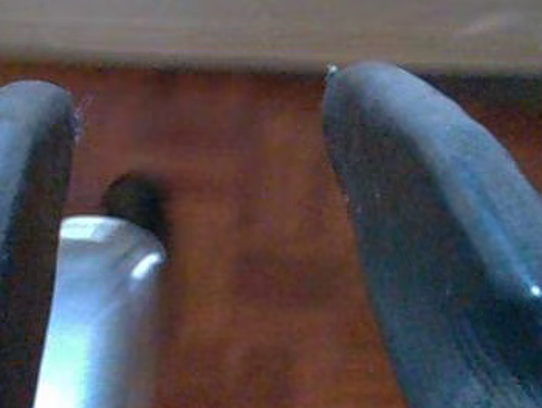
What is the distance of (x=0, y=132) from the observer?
6.9 centimetres

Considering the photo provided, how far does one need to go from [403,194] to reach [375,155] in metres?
0.010

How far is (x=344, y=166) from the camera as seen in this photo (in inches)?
3.90

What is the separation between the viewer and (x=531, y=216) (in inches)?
2.53

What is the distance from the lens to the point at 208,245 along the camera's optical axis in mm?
712

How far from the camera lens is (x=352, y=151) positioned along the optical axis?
0.312 ft

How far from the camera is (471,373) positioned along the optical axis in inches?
2.60

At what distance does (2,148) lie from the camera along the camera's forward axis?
0.067m

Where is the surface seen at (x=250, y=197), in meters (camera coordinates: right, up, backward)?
(-0.024, 0.007, -0.706)

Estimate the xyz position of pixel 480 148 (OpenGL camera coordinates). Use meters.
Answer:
(0.022, 0.006, -0.071)

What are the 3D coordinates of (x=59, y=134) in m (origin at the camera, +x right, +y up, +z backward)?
(-0.029, 0.010, -0.085)

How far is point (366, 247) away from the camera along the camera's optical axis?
0.091 m

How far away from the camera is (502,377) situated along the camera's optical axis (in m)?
0.063
